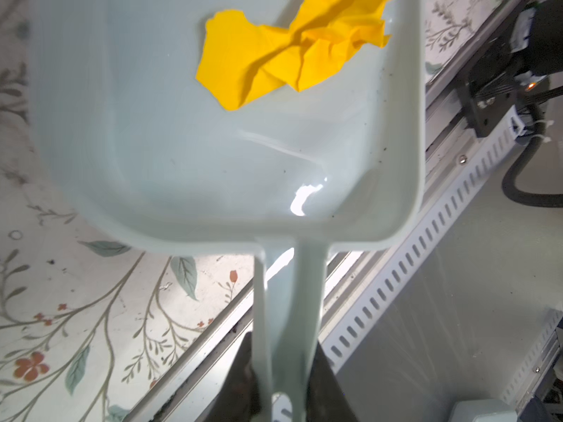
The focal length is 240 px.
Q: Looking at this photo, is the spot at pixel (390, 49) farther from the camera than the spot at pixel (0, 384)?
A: no
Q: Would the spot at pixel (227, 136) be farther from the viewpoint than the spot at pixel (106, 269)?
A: no
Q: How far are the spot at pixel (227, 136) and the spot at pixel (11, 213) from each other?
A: ~0.124 metres
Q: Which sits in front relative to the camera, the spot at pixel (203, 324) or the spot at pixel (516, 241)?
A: That's the spot at pixel (203, 324).
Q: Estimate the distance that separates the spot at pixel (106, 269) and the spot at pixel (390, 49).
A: Straight line: 0.189 metres.
